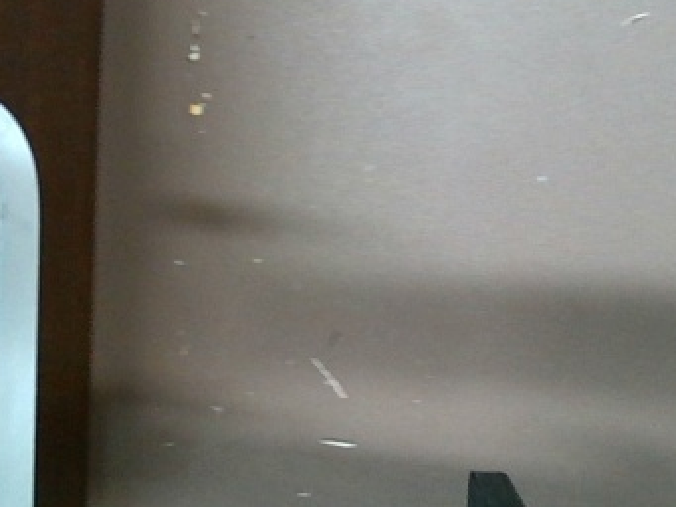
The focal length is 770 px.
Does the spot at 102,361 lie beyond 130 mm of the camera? yes
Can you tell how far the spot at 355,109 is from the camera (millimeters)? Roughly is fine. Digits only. 249
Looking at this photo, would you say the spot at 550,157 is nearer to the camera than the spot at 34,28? no
